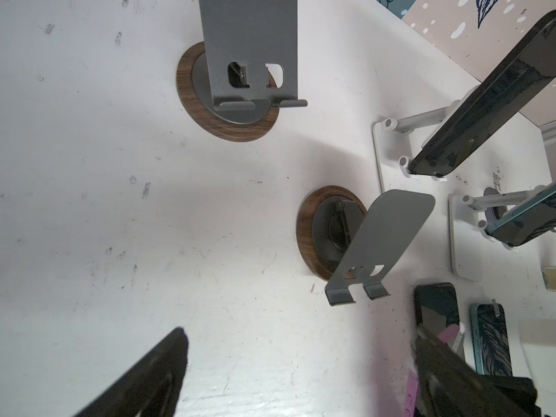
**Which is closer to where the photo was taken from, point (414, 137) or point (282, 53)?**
point (282, 53)

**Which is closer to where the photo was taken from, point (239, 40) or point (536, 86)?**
point (239, 40)

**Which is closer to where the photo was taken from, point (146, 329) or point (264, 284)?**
point (146, 329)

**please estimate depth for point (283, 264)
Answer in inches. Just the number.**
8.4

